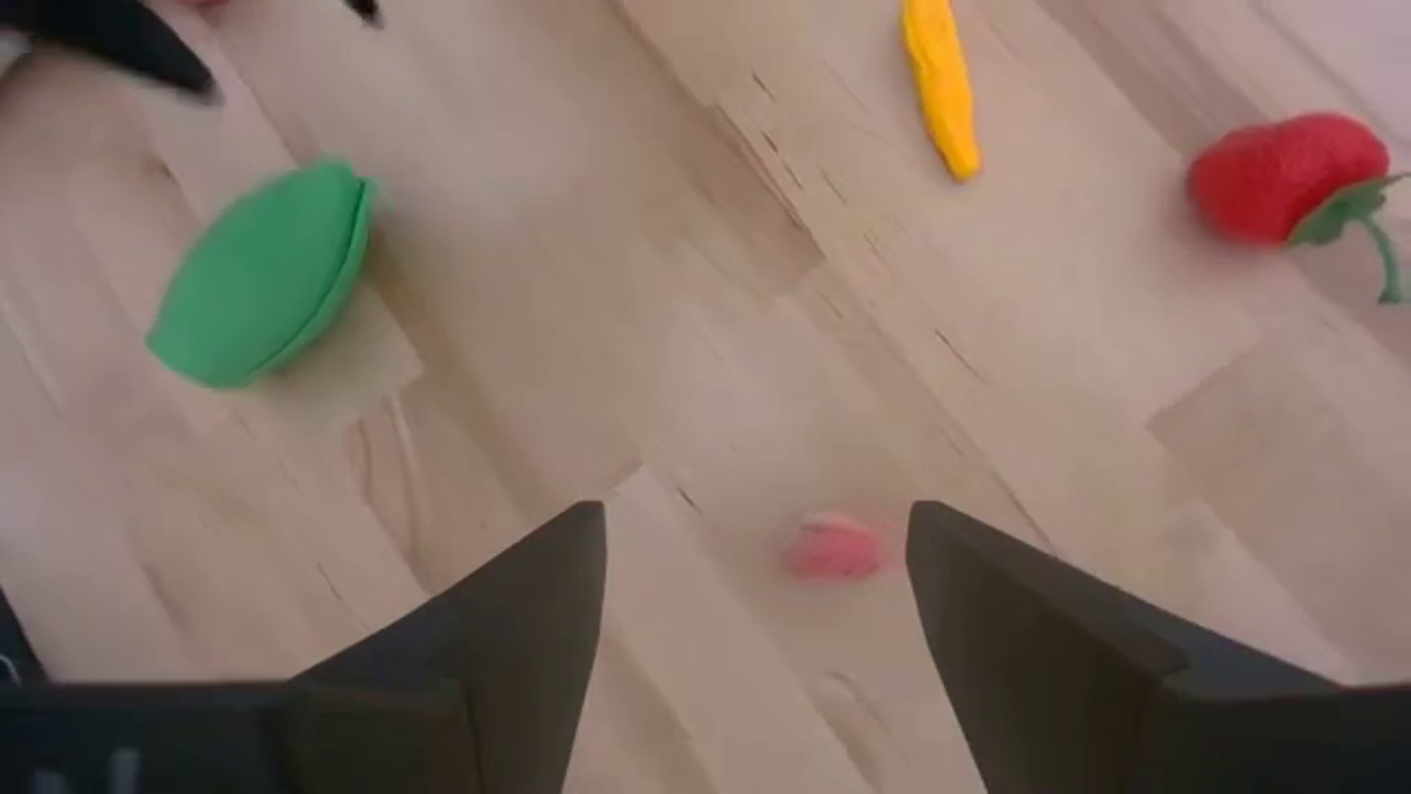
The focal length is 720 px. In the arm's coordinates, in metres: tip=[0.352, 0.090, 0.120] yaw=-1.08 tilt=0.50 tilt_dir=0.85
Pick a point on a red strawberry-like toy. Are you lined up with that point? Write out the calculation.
Red strawberry-like toy: pixel (1290, 179)
Going straight down, the gripper lands at: (806, 500)
Gap right in the image ≈ 0.137 m
Gap up in the image ≈ 0.091 m
Image right, in the arm's axes = (cos(yaw), sin(yaw)) = (cos(-1.08), sin(-1.08)) = (0.471, -0.882)
Image up, in the arm's axes = (-sin(yaw), cos(yaw)) = (0.882, 0.471)
Move = gap right × image right + gap up × image up = 0.137 × (0.471, -0.882) + 0.091 × (0.882, 0.471) = (0.145, -0.078) m
New position = tip + move = (0.352, 0.090) + (0.145, -0.078) = (0.497, 0.012) m
Length of the move = √(0.145² + (-0.078)²) = 0.165 m
Lined up (within 0.02 m)? 0.165 ≥ 0.02, so no
